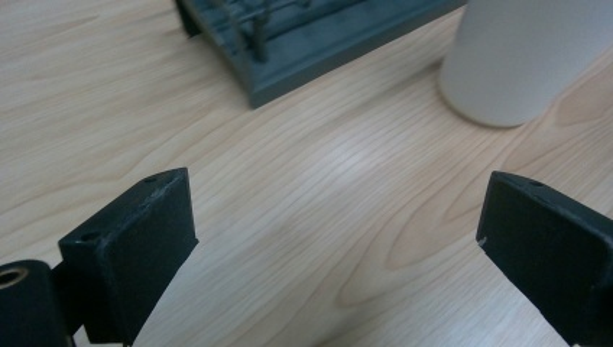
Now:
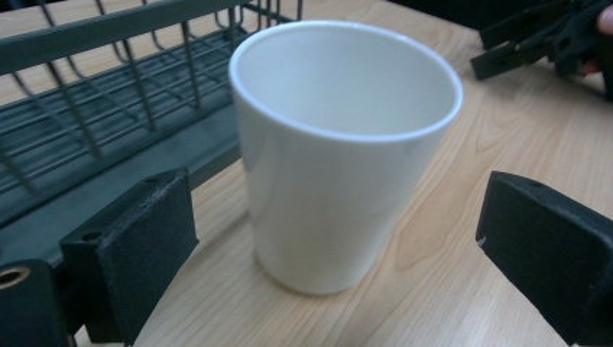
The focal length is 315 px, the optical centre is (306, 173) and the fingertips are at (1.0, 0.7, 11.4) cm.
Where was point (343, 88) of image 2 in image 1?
out of view
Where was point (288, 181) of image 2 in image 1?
out of view
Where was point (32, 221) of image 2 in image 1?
[283, 41]
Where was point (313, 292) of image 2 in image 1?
[487, 123]
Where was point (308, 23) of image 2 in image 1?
out of view
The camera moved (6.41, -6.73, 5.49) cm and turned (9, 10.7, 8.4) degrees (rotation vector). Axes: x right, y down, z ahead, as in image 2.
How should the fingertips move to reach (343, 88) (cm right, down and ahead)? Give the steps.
In image 1: out of view, so can't triangulate
Depth ≈ 14.0 cm
Right of the camera = (x − centre x) × depth ÷ focal length = (343 − 306) × 14.0 ÷ 315 = 1.6 cm
Down from the camera = (y − centre y) × depth ÷ focal length = (88 − 173) × 14.0 ÷ 315 = -3.8 cm
Offset = (right, down, depth) − fingertips = (1.6, -3.8, 14.0) − (1.0, 0.7, 11.4) = (0.6, -4.5, 2.6) cm
If I closed now, would that point be between the fingertips? no
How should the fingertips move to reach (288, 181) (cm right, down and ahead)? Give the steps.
In image 1: out of view, so can't triangulate
Depth ≈ 9.4 cm
Right of the camera = (x − centre x) × depth ÷ focal length = (288 − 306) × 9.4 ÷ 315 = -0.5 cm
Down from the camera = (y − centre y) × depth ÷ focal length = (181 − 173) × 9.4 ÷ 315 = 0.2 cm
Offset = (right, down, depth) − fingertips = (-0.5, 0.2, 9.4) − (1.0, 0.7, 11.4) = (-1.5, -0.5, -2.0) cm
If I closed now, would that point be between the fingertips? maybe
